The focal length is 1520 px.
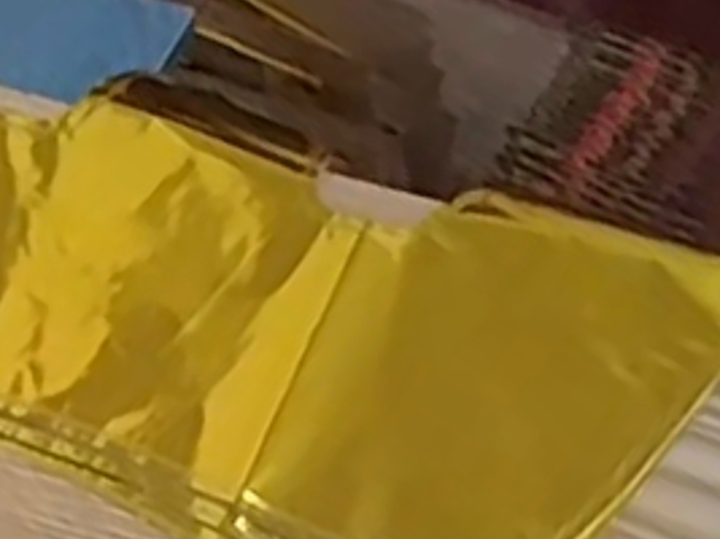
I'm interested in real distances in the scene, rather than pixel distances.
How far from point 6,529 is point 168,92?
0.21 metres

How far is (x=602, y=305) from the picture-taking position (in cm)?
54.5

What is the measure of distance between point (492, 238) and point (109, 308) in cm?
14.2

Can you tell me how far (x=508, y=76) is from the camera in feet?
3.15

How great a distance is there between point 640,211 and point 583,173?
0.133 feet

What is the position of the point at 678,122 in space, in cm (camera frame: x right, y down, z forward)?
(20.0, -9.2, 95.5)

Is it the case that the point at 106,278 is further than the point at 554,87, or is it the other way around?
the point at 554,87

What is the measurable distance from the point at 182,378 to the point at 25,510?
0.07 m

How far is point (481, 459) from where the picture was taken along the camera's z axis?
1.619ft

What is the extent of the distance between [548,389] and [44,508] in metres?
0.17

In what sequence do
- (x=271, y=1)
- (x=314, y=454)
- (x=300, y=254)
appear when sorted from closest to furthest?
1. (x=314, y=454)
2. (x=300, y=254)
3. (x=271, y=1)

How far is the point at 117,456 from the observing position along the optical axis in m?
0.50

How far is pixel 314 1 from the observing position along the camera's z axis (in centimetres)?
78.5

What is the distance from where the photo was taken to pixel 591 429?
0.51 metres

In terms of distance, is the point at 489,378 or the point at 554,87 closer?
the point at 489,378

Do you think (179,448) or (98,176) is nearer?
(179,448)

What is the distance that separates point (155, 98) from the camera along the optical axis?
2.022 ft

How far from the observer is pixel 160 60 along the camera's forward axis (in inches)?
25.18

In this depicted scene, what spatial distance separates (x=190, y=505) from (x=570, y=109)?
1.747 feet

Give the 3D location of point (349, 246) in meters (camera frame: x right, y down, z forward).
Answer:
(-0.004, -0.008, 0.548)

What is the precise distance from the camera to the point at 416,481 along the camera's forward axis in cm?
48.8

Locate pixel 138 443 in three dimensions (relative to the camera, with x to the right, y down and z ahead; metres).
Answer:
(-0.074, 0.058, 0.506)

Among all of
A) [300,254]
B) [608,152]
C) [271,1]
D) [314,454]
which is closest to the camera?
[314,454]
